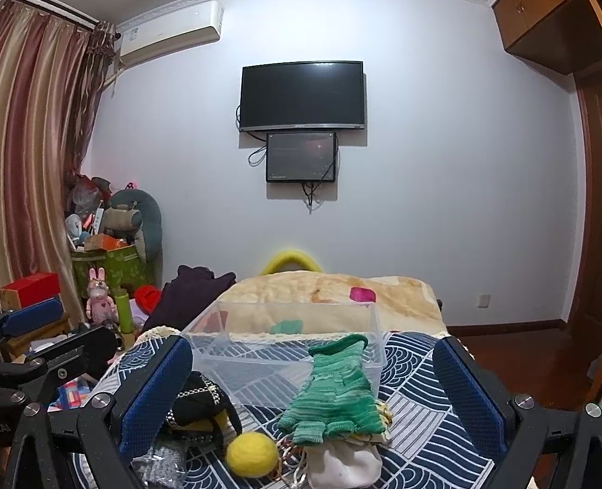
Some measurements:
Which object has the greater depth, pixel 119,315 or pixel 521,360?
pixel 521,360

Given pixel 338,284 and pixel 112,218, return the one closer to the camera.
pixel 338,284

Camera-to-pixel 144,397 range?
2.8 inches

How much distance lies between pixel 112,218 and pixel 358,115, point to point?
65.7 inches

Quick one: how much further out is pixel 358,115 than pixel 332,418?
51.1 inches

